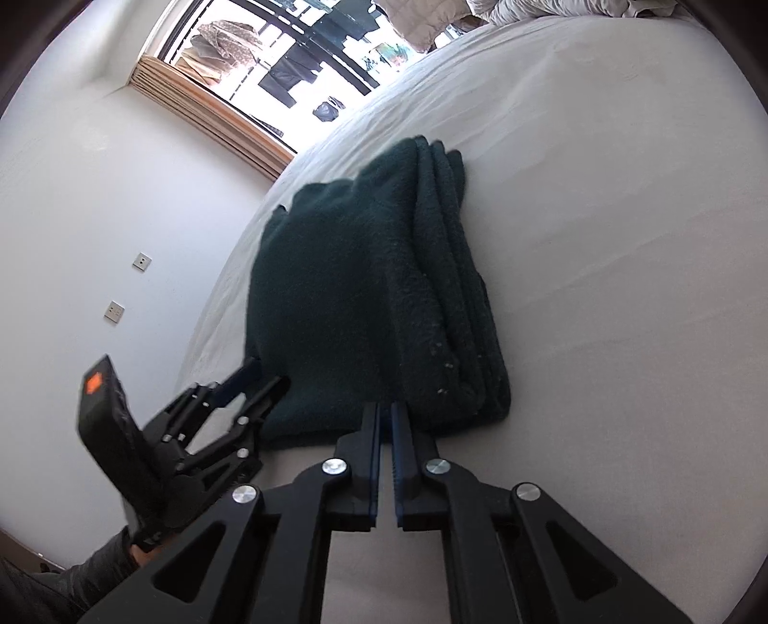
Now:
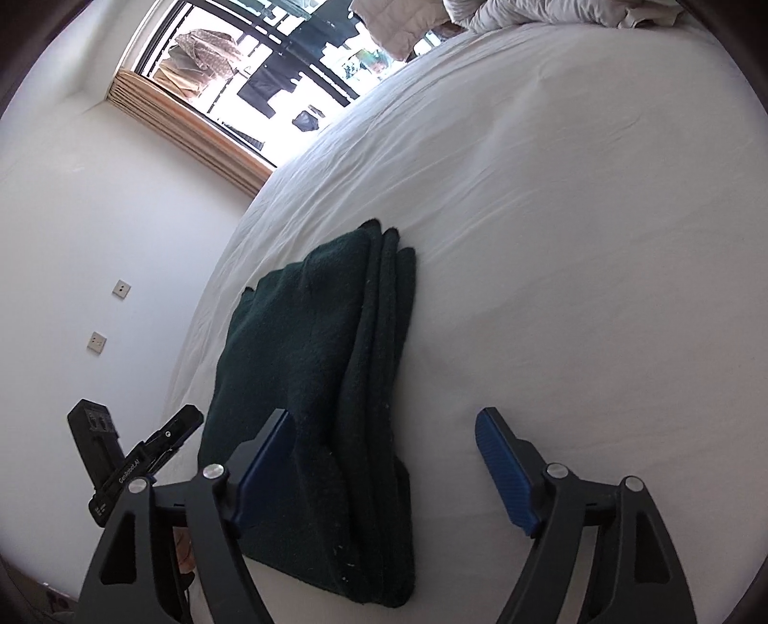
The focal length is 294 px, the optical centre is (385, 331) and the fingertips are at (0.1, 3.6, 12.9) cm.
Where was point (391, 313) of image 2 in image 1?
[448, 182]
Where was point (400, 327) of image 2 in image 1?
[456, 192]
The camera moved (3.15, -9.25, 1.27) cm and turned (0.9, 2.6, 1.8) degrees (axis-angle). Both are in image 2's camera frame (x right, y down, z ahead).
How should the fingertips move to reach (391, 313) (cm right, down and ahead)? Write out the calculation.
Match in image 1: (448, 182)
Lens distortion: too large to triangulate
Depth by eye ≈ 17.3 cm
Right of the camera = (x − centre x) × depth / focal length = (391 − 385) × 17.3 / 294 = 0.4 cm
Down from the camera = (y − centre y) × depth / focal length = (313 − 331) × 17.3 / 294 = -1.1 cm
From the fingertips = (right, down, depth) − fingertips = (0.4, -1.1, 17.3) − (0.1, 3.6, 12.9) = (0.3, -4.7, 4.4) cm
If I closed now, would that point be between the fingertips? no
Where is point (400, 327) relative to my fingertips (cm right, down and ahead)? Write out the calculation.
Match in image 1: (456, 192)
Lens distortion: too large to triangulate
Depth by eye ≈ 17.1 cm
Right of the camera = (x − centre x) × depth / focal length = (400 − 385) × 17.1 / 294 = 0.9 cm
Down from the camera = (y − centre y) × depth / focal length = (327 − 331) × 17.1 / 294 = -0.2 cm
From the fingertips = (right, down, depth) − fingertips = (0.9, -0.2, 17.1) − (0.1, 3.6, 12.9) = (0.8, -3.8, 4.2) cm
If I closed now, would that point be between the fingertips? no
